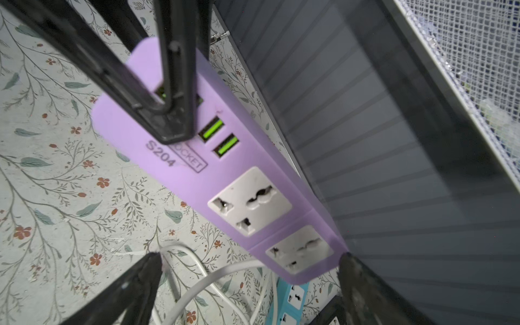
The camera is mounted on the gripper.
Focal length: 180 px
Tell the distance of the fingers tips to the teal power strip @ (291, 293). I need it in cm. 32.9cm
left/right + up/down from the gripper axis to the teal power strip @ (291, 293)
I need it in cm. right by 7.5cm, down by 28.6cm
